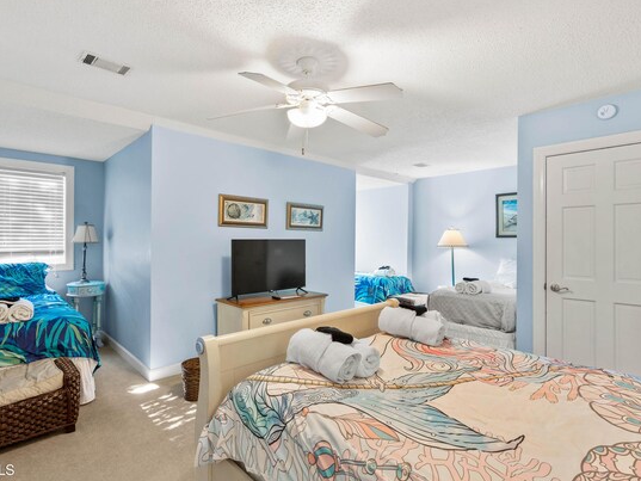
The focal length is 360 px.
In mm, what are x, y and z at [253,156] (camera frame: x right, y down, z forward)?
(-772, -957, 4071)

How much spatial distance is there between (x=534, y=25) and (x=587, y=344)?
2432 mm

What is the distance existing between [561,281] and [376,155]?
8.79ft

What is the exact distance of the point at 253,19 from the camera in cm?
185

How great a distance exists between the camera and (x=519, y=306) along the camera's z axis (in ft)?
11.0

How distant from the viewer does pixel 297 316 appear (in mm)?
3840

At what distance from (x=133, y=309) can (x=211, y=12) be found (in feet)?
9.90

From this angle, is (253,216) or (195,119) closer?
(195,119)

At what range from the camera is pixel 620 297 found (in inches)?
112

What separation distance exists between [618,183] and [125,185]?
4524 mm

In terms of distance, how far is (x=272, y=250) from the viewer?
3.85 m

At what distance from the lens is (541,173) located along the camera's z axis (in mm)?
3192

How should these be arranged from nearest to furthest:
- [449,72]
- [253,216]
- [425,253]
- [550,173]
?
[449,72] → [550,173] → [253,216] → [425,253]

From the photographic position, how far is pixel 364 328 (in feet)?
8.10

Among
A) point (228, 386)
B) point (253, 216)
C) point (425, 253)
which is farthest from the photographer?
point (425, 253)

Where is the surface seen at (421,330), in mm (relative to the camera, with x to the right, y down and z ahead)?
(588, 522, 2135)

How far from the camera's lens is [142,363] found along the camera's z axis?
3.44 m

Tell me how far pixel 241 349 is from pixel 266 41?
1.71m

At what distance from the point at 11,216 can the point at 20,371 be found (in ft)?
7.69

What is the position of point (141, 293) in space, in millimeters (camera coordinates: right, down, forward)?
(-1785, 521, 3488)

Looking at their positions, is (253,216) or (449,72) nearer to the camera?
(449,72)

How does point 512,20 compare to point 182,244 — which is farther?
point 182,244

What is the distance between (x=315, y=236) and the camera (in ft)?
15.6
